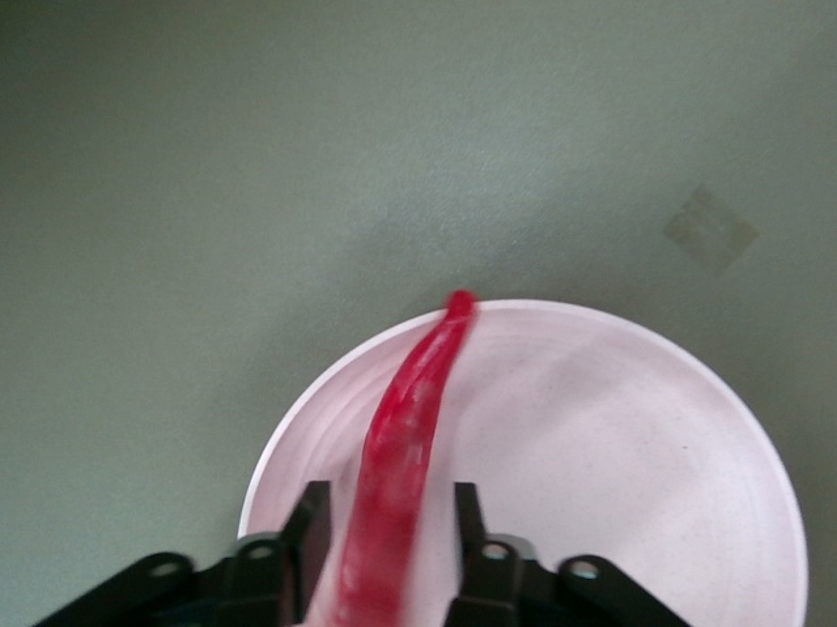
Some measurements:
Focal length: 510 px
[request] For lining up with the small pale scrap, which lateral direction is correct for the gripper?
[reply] Right.
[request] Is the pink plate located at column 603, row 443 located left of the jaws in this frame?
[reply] No.
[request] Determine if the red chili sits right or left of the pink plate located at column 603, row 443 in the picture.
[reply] Left.
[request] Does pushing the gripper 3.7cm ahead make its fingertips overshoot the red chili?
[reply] Yes.
